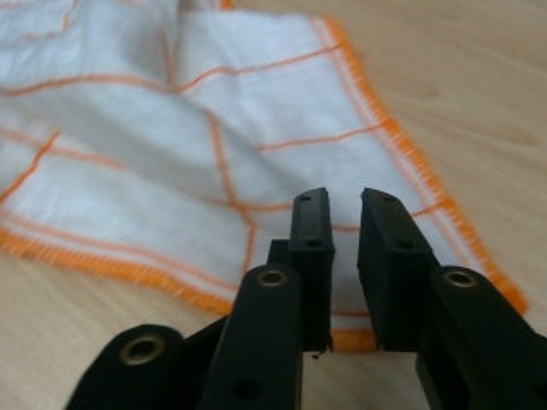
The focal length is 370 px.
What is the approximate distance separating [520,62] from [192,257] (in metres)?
0.194

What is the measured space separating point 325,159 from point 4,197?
11.5 cm

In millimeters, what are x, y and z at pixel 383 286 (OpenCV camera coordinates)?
(23, 17, 77)

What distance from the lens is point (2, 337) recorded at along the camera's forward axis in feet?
0.419

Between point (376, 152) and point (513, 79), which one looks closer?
point (376, 152)

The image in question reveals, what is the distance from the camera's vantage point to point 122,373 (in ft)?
0.180

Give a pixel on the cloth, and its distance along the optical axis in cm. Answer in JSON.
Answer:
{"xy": [158, 144], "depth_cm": 12.2}

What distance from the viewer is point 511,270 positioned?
13.0 cm

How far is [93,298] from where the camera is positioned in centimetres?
13.3

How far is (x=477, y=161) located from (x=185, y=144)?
0.399ft

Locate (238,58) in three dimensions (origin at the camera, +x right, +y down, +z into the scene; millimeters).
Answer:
(-17, -74, 189)

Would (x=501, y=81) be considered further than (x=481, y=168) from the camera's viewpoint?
Yes

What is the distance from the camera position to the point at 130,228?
0.393 feet

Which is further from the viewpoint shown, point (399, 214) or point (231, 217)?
point (231, 217)

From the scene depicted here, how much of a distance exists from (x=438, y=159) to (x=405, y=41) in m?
0.079

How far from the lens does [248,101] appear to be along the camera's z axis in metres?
0.175

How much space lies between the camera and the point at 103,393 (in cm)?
5.2

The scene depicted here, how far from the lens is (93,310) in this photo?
13.1 cm
